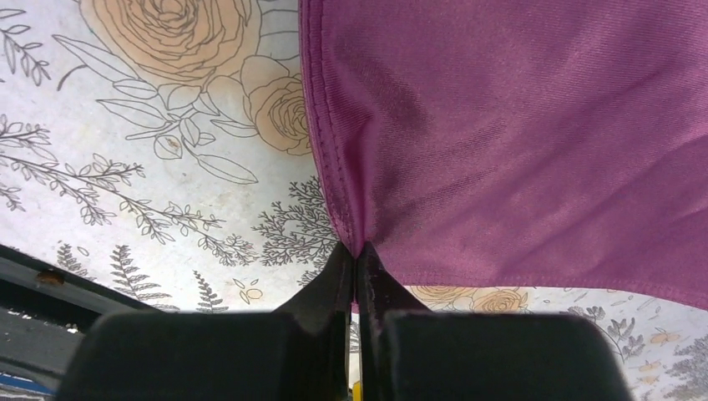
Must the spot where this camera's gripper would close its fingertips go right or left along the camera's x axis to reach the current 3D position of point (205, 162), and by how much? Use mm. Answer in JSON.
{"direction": "left", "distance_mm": 49}

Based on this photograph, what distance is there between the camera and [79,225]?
0.425 feet

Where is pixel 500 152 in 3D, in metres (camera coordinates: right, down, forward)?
(0.050, -0.018, 0.125)

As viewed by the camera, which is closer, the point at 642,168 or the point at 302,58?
the point at 302,58

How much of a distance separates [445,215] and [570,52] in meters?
0.07

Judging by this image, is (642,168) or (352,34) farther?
(642,168)

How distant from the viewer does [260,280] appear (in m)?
0.16

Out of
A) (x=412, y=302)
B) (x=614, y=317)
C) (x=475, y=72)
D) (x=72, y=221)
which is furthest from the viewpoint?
(x=614, y=317)

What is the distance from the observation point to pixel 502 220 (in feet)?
0.48

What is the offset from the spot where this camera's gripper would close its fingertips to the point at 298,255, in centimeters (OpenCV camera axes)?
(-2.4, 0.3, 0.2)

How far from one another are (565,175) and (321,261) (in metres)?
0.10

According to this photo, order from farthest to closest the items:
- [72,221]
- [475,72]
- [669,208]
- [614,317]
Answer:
[614,317]
[669,208]
[72,221]
[475,72]

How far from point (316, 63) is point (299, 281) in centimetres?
9.8

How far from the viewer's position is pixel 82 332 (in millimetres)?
170

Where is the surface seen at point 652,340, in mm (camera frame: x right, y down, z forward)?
(198, 91, 240)

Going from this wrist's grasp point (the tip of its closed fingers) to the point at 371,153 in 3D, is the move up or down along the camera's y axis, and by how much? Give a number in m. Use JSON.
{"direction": "up", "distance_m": 0.036}

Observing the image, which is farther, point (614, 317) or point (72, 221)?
point (614, 317)

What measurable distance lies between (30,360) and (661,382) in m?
0.43

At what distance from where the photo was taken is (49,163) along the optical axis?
11.2 centimetres

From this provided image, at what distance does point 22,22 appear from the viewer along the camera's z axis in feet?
0.29

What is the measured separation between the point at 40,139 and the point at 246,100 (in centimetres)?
6.4

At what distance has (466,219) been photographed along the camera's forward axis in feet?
0.47

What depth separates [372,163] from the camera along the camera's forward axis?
0.12 meters

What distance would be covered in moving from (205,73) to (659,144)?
0.15m

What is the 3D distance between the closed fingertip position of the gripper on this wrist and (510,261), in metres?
0.07

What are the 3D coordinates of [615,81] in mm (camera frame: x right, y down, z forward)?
(81, -39, 113)

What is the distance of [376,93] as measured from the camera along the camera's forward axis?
0.358 ft
